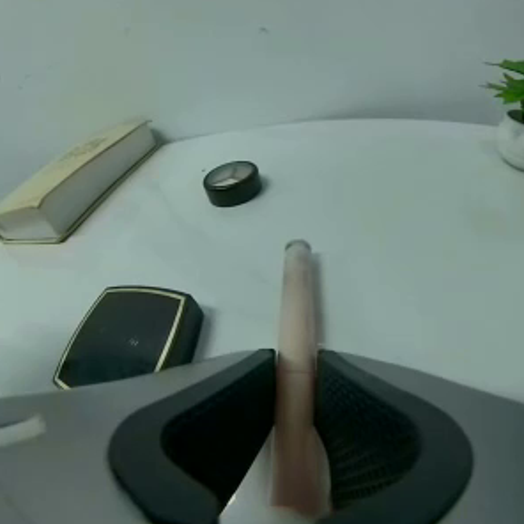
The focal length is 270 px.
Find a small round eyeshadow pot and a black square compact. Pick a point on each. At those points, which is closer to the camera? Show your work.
Small round eyeshadow pot: at (232, 183), depth ~ 21.2 cm
Black square compact: at (130, 333), depth ~ 11.1 cm
Compare the depths: 11.1 < 21.2
Closer: black square compact
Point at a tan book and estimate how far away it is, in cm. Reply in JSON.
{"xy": [71, 183], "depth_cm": 22.9}
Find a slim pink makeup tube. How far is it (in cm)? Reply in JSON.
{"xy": [294, 347], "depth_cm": 11.3}
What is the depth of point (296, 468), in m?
0.086
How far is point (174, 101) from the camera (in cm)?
34.5
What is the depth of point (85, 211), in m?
0.253
